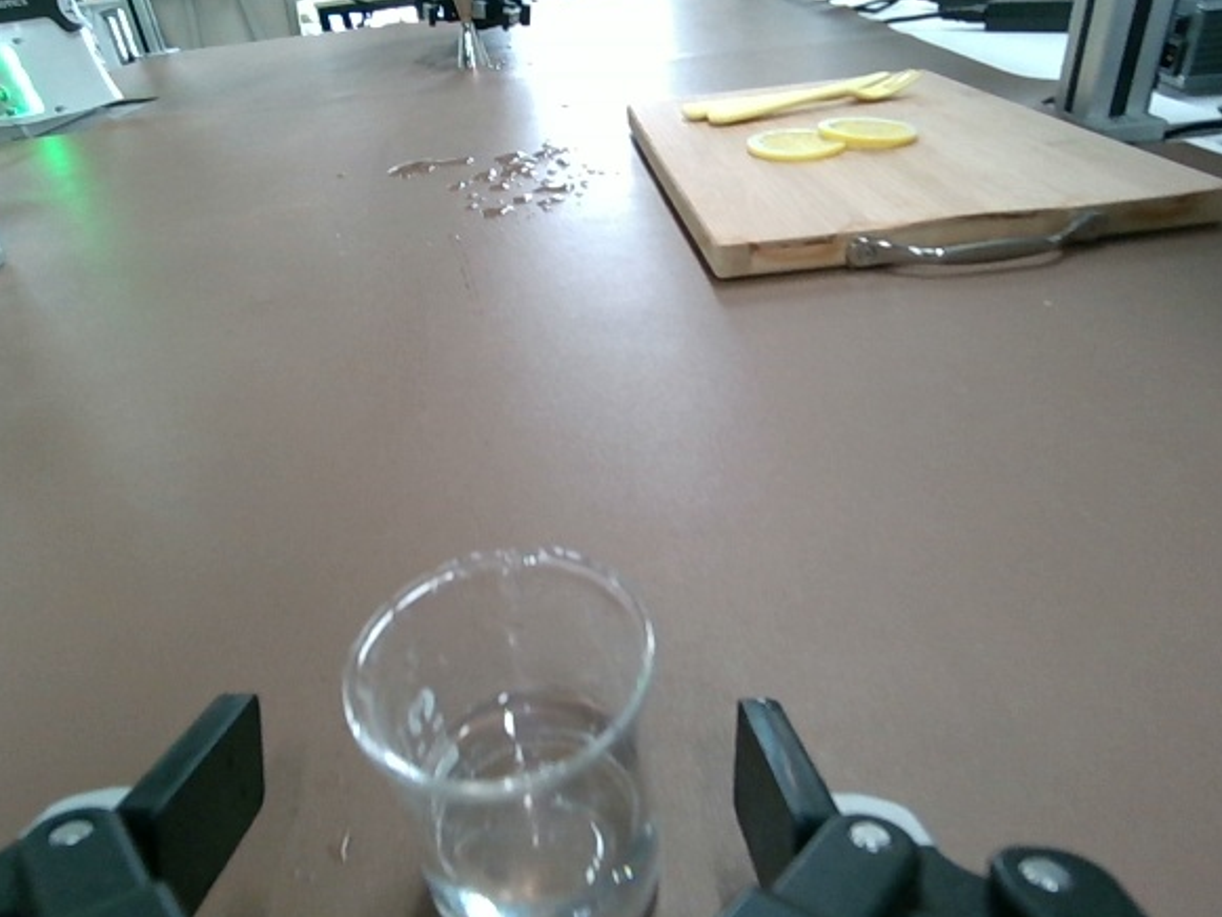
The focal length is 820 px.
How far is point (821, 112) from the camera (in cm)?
55.4
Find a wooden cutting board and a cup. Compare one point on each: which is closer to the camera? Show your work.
Wooden cutting board: at (998, 169), depth ≈ 42.0 cm
Cup: at (497, 684), depth ≈ 19.3 cm
Depths: 19.3 < 42.0
Closer: cup
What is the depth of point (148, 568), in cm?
24.5
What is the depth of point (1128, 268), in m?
0.35
